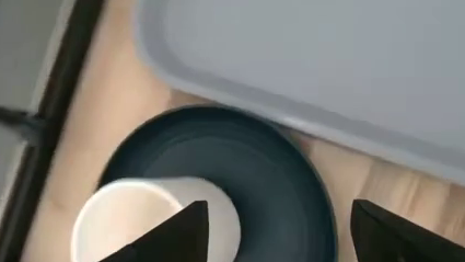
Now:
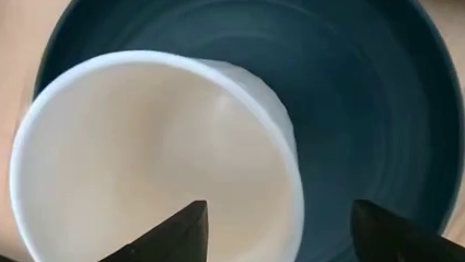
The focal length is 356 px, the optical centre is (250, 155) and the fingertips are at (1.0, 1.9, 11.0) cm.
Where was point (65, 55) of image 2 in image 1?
[116, 168]
